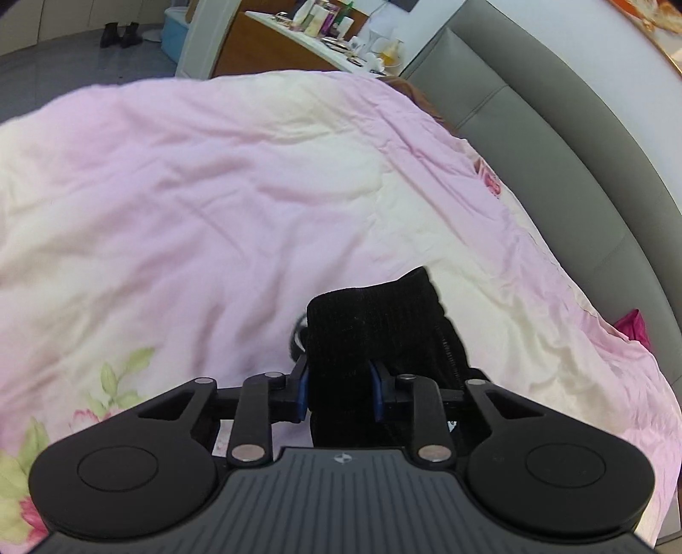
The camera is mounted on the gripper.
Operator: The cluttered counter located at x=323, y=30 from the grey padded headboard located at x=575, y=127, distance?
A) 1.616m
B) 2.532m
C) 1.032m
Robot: C
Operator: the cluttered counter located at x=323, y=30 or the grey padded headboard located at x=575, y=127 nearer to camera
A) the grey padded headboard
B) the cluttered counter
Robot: A
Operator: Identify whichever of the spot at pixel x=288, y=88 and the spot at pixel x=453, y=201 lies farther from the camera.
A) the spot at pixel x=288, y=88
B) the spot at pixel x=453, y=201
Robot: B
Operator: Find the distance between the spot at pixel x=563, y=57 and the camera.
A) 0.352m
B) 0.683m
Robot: B
